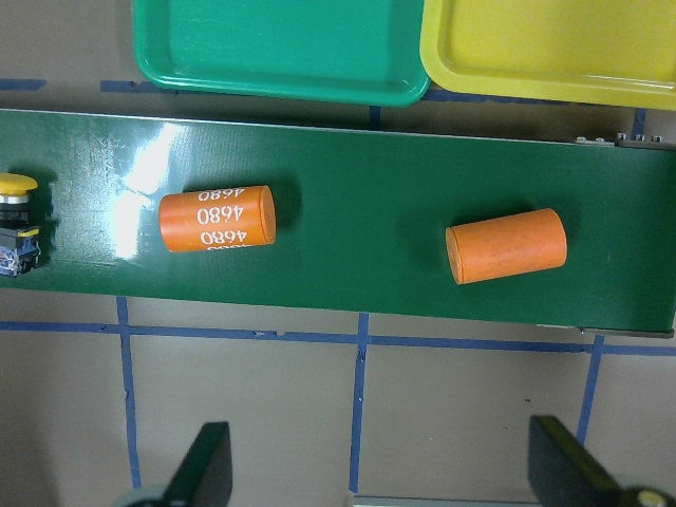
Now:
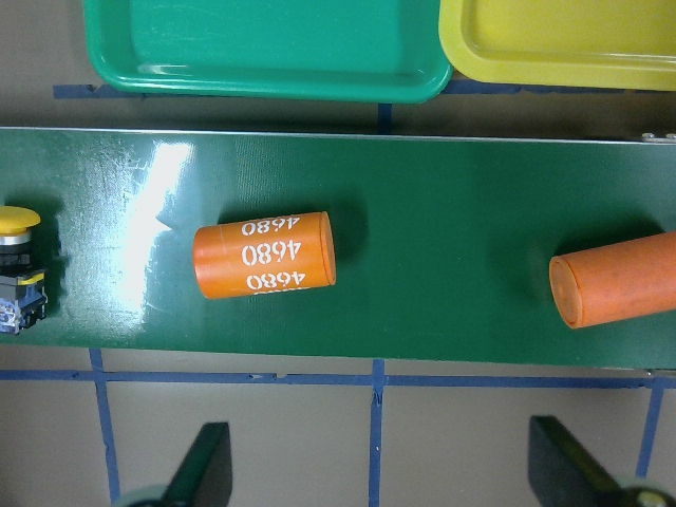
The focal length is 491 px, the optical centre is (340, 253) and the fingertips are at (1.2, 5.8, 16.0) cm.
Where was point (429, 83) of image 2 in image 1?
[410, 91]
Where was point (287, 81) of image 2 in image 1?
[293, 85]
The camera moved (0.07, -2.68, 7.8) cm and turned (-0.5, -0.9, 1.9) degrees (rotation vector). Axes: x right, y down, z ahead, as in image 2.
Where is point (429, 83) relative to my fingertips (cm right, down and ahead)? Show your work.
Same point in image 1: (410, 91)
Lens distortion: small
Without the rotation = (410, 91) rotated by (0.5, 0.9, -1.9) degrees = (413, 83)
Shift in x = 413 - 429 = -16 px
Pixels from centre = 413 - 340 = 73 px
Depth = (focal length * move right - pixels from centre * move ahead) / shift = (491 * 0.07 - 73 * 7.8) / (-16) = (34.37 - 569.4) / (-16) = -535.03 / (-16) = 33.4 cm
Right of the camera = (x - centre x) * depth / focal length = (429 - 340) * 33.4 / 491 = 6.1 cm
Down from the camera = (y - centre y) * depth / focal length = (83 - 253) * 33.4 / 491 = -11.6 cm
Offset = (right, down, depth) - fingertips = (6.1, -11.6, 33.4) - (1.2, 5.8, 16.0) = (4.9, -17.4, 17.4) cm
Between the fingers? no
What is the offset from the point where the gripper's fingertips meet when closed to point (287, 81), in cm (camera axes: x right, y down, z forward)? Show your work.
Same point in image 1: (293, 85)
Lens distortion: small
Without the rotation = (293, 85) rotated by (0.5, 0.9, -1.9) degrees = (295, 82)
Shift in x = 295 - 287 = 8 px, too small to triangulate
Depth ~ 33.9 cm
Right of the camera = (x - centre x) * depth / focal length = (287 - 340) * 33.9 / 491 = -3.7 cm
Down from the camera = (y - centre y) * depth / focal length = (81 - 253) * 33.9 / 491 = -11.9 cm
Offset = (right, down, depth) - fingertips = (-3.7, -11.9, 33.9) - (1.2, 5.8, 16.0) = (-4.9, -17.7, 17.9) cm
Between the fingers? no
